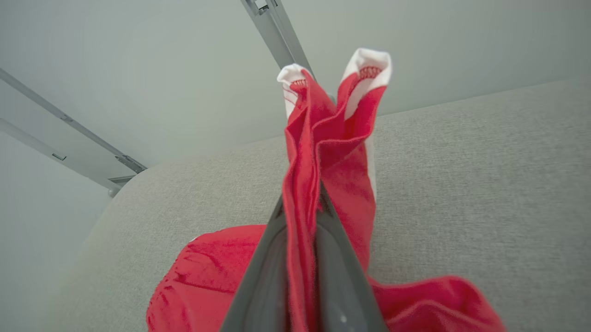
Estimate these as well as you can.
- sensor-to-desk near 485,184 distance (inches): 7.3
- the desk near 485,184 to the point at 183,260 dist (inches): 10.7
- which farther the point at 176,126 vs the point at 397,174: point at 176,126
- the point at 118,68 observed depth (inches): 26.7
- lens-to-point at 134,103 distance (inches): 31.4
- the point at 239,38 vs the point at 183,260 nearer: point at 183,260
